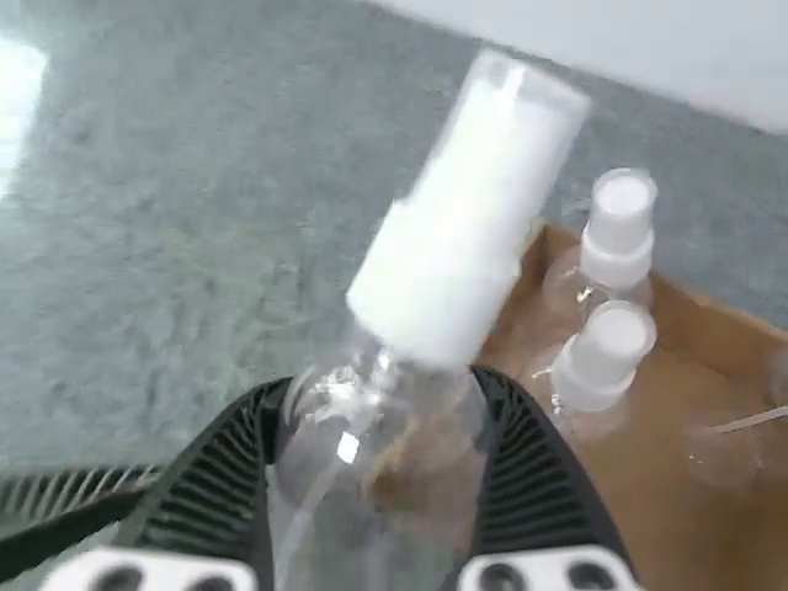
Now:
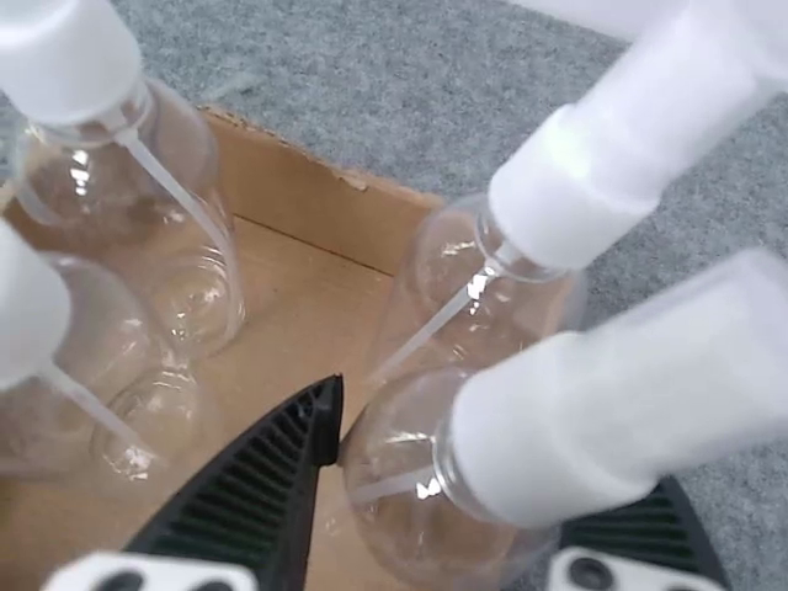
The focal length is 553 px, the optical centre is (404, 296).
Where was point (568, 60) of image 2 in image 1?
out of view
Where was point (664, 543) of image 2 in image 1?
on the gripper
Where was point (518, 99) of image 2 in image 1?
out of view
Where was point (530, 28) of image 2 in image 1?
out of view
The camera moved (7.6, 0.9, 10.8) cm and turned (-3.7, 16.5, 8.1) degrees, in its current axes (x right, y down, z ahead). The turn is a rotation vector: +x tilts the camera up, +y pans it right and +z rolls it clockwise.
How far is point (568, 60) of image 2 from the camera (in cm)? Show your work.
Same point in image 1: out of view, so can't triangulate
Estimated depth ~ 39.7 cm
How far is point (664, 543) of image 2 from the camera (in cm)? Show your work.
Same point in image 1: it moves with the camera, so can't triangulate
Estimated depth ~ 8.2 cm
